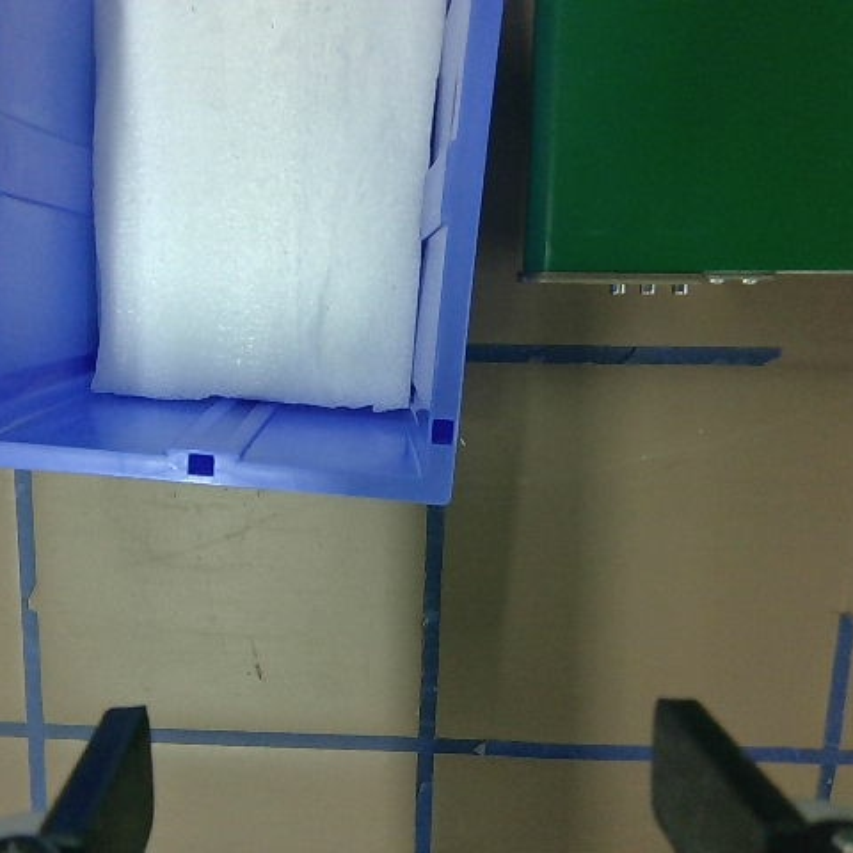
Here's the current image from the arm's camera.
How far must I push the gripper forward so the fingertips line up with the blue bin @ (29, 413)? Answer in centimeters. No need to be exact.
21
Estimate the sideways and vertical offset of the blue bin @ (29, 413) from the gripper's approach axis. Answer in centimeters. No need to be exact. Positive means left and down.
+15, -4
